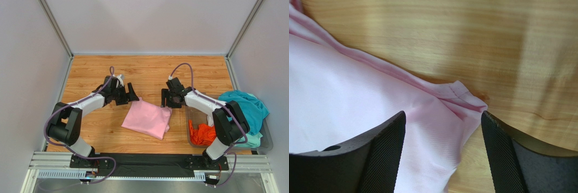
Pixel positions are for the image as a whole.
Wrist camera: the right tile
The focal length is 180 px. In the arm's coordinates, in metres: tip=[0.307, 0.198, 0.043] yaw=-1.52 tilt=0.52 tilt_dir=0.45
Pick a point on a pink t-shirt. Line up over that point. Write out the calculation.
Pink t-shirt: at (332, 101)
Going straight down, the gripper lands at: (450, 99)
Gap right in the picture ≈ -0.122 m
Gap up in the picture ≈ -0.007 m
Picture right, in the arm's axes = (cos(yaw), sin(yaw)) = (cos(-1.52), sin(-1.52)) = (0.051, -0.999)
Picture up, in the arm's axes = (-sin(yaw), cos(yaw)) = (0.999, 0.051)
Move = gap right × picture right + gap up × picture up = -0.122 × (0.051, -0.999) + (-0.007) × (0.999, 0.051) = (-0.013, 0.122) m
Target = tip + move = (0.307, 0.198) + (-0.013, 0.122) = (0.294, 0.320) m
Length of the move = √((-0.013)² + 0.122²) = 0.123 m
Lined up already (within 0.02 m)? 0.123 ≥ 0.02, so no
